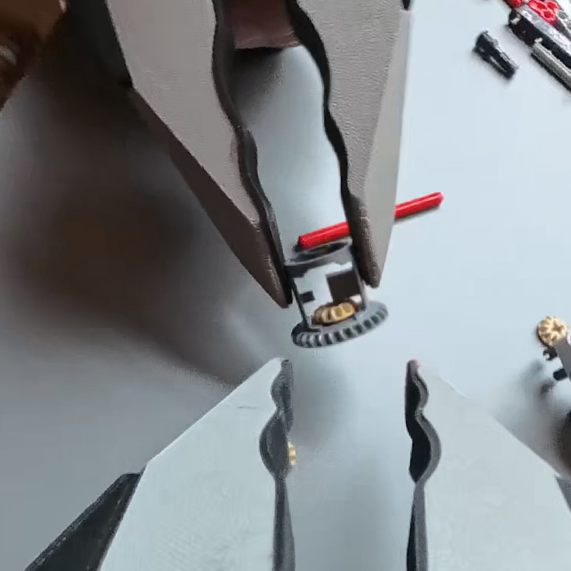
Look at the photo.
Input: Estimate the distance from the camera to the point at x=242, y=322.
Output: 18.8 cm.
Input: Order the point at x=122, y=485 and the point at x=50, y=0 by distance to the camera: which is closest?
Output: The point at x=122, y=485.
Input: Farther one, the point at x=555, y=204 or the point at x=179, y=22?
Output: The point at x=555, y=204.
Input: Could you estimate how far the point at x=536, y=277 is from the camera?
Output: 21.0 cm.
